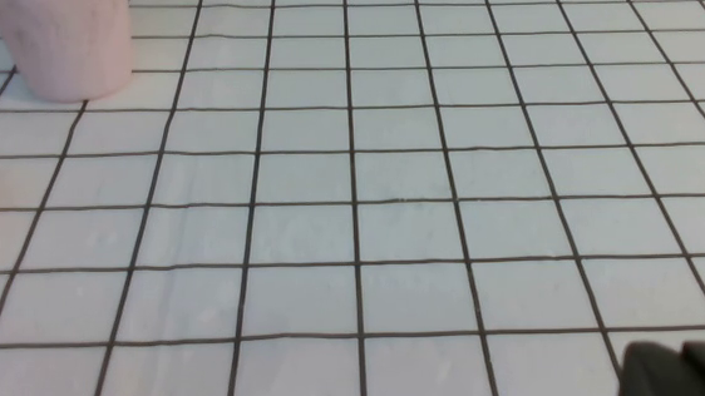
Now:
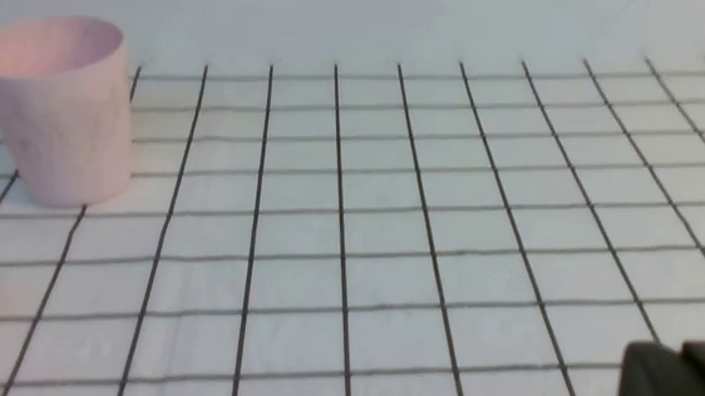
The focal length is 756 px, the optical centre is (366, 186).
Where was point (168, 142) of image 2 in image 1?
[170, 39]
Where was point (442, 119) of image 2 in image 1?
[455, 17]
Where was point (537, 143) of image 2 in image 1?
[554, 41]
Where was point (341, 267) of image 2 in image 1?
[351, 162]
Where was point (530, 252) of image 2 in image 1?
[545, 148]
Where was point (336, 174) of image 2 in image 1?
[345, 72]
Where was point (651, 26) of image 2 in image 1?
out of view
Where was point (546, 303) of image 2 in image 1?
[561, 198]
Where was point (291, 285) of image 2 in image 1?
[299, 179]
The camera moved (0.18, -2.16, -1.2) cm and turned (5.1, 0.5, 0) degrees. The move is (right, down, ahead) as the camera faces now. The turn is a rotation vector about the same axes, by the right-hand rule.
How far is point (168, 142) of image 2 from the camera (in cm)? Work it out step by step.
Match in image 1: (170, 39)
Lens distortion: small
Without the rotation = (170, 39) rotated by (-5.1, -0.5, 0) degrees = (166, 108)
Shift in y = 108 - 142 = -34 px
Pixels from centre = 108 - 186 = -78 px
Depth = (focal length * move down - pixels from centre * move ahead) / shift = (756 * (-2.16) - (-78) * (-1.2)) / (-34) = (-1632.96 - 93.6) / (-34) = -1726.56 / (-34) = 50.8 cm
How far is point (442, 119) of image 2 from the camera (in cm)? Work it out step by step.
Match in image 1: (455, 17)
Lens distortion: small
Without the rotation = (455, 17) rotated by (-5.1, -0.5, 0) degrees = (447, 87)
Shift in y = 87 - 119 = -32 px
Pixels from centre = 87 - 186 = -99 px
Depth = (focal length * move down - pixels from centre * move ahead) / shift = (756 * (-2.16) - (-99) * (-1.2)) / (-32) = (-1632.96 - 118.8) / (-32) = -1751.76 / (-32) = 54.7 cm
